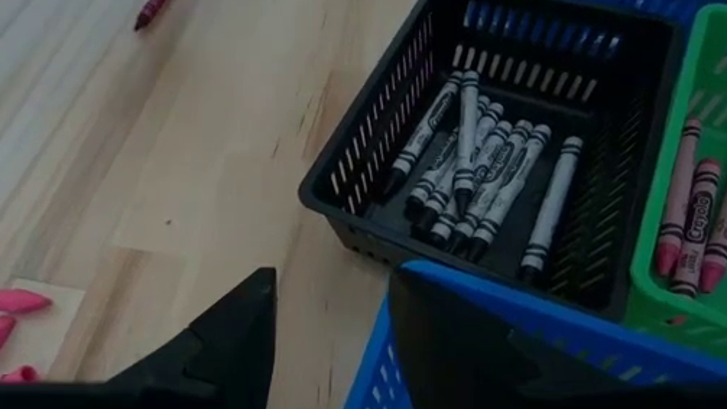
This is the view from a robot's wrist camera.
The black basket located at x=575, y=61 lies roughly 20.1 cm from the fingertips.
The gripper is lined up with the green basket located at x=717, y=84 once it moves 18.5 cm right and 3.7 cm up.
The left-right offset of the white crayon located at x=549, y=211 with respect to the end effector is 10.3 cm right.
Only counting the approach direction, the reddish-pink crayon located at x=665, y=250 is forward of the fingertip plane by 8.0 cm.
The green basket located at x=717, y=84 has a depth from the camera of 21.6 cm.
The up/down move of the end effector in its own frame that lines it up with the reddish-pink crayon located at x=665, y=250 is 2.6 cm down.
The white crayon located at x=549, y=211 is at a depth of 20.9 cm.
